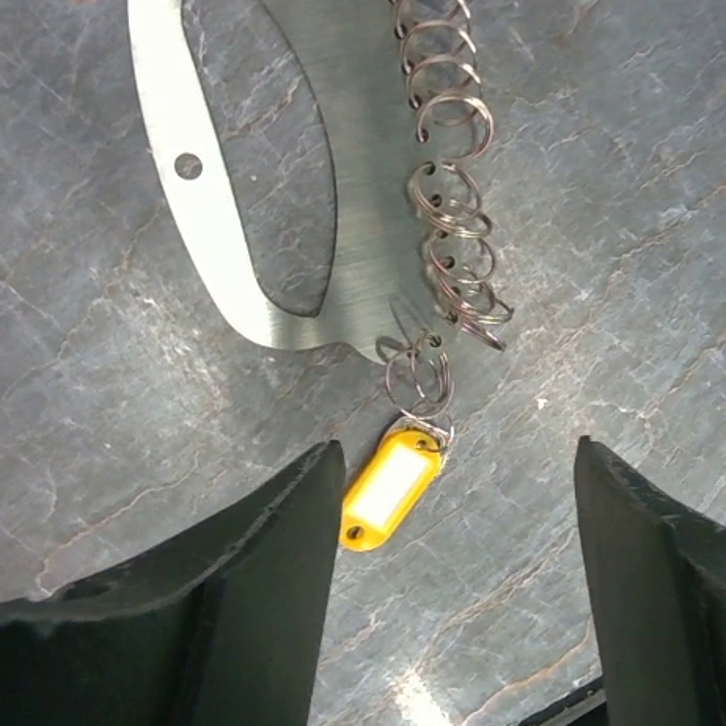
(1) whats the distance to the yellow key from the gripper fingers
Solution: 0.089 meters
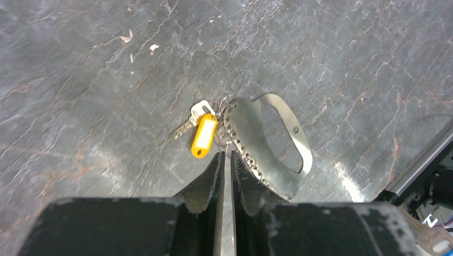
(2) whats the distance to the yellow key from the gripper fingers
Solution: 0.098 meters
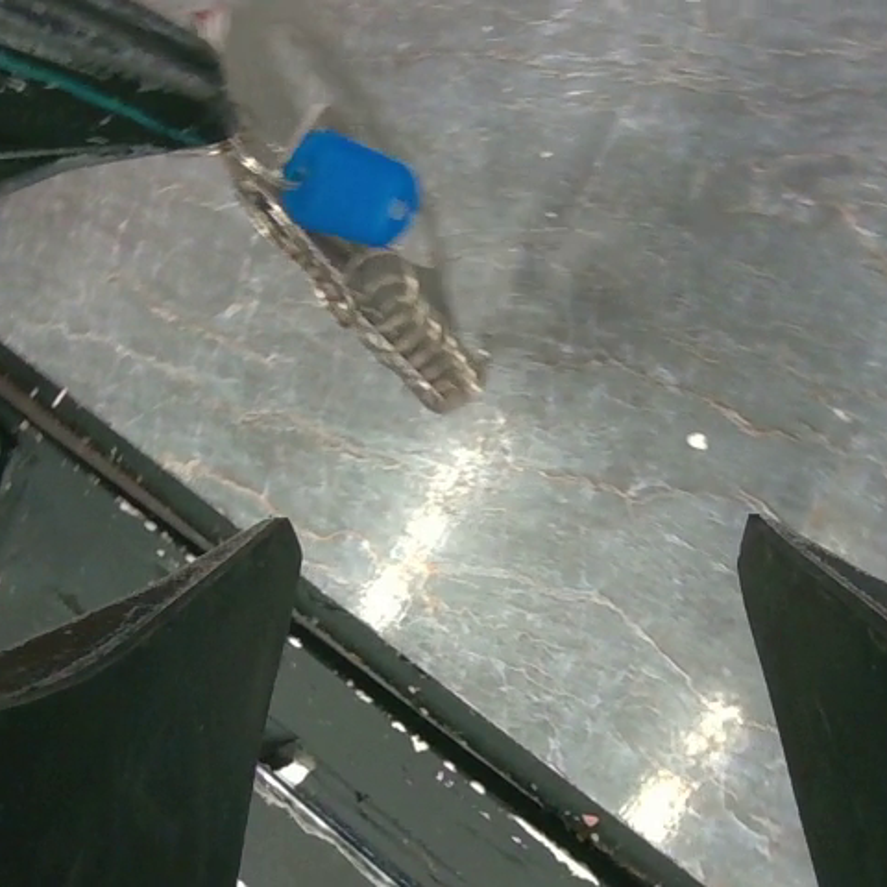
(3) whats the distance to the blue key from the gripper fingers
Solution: 0.076 meters
